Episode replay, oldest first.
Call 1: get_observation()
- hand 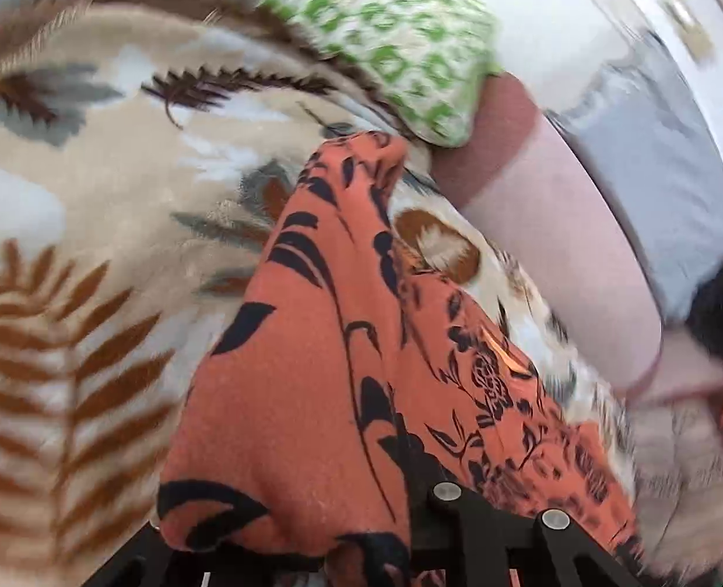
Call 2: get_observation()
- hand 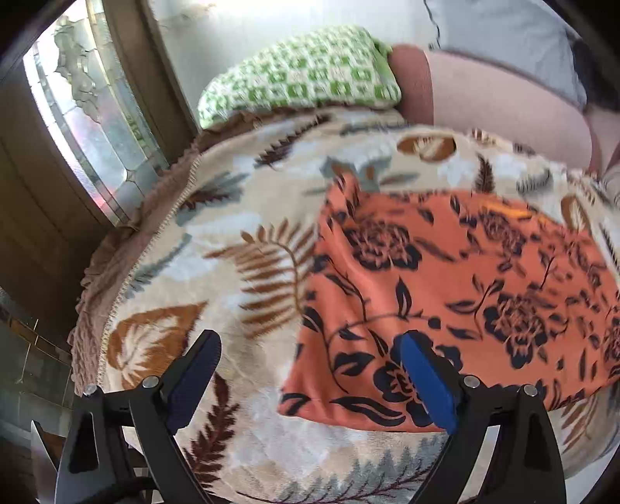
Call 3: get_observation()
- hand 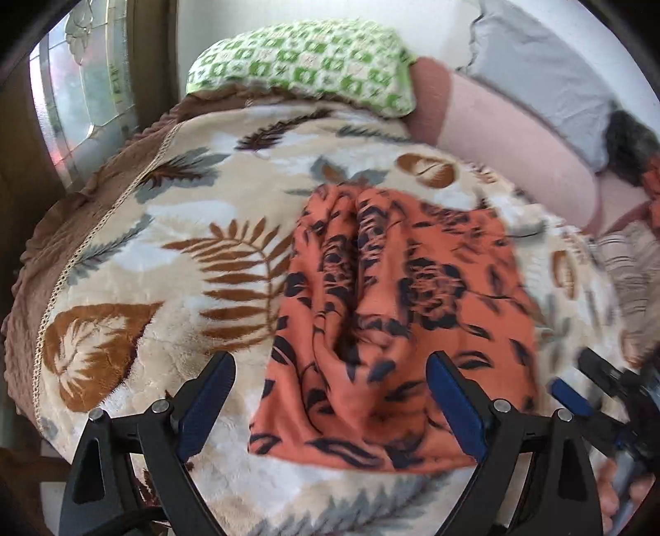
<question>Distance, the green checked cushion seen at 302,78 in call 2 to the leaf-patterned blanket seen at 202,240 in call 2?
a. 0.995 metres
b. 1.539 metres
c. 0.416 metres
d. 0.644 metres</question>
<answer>c</answer>
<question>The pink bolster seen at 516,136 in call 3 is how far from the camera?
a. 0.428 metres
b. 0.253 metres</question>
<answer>a</answer>
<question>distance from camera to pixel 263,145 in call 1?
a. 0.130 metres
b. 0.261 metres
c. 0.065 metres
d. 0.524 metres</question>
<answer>b</answer>
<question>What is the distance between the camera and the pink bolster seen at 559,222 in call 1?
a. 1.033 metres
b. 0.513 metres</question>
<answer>b</answer>
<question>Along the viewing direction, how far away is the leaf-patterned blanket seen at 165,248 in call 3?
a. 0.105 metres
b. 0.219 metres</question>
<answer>b</answer>
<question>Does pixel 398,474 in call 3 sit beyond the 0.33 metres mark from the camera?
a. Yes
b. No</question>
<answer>b</answer>
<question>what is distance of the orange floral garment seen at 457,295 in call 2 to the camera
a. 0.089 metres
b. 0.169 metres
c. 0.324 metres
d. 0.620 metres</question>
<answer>b</answer>
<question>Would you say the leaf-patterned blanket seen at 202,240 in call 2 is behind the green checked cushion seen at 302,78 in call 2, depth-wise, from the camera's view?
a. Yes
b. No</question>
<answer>b</answer>
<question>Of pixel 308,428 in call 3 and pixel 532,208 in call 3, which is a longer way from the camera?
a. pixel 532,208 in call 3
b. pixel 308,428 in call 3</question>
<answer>a</answer>
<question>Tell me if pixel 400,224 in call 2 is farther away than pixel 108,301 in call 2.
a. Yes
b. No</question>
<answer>b</answer>
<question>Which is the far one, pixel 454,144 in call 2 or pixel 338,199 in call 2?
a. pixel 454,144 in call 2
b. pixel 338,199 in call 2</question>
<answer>a</answer>
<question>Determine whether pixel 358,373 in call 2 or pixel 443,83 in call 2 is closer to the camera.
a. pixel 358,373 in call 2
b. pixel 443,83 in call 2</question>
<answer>a</answer>
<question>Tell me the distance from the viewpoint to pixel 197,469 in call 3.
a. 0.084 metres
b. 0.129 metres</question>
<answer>b</answer>
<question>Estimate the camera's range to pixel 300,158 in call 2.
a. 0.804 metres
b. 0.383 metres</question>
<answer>b</answer>
